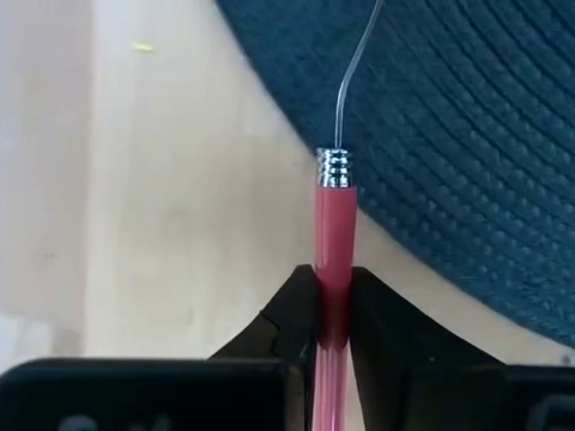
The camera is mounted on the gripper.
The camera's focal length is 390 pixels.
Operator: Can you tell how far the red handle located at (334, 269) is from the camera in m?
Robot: 0.093 m.
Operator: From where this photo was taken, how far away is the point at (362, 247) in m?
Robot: 0.115 m.
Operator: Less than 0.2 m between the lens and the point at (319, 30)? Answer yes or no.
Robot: Yes.
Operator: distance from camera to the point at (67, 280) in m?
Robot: 0.134 m.
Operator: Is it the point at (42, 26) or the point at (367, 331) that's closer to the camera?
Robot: The point at (367, 331).
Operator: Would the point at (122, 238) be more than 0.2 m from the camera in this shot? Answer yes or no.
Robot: No.
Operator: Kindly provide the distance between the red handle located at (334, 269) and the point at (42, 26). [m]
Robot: 0.111 m.
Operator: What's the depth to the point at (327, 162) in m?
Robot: 0.094 m.
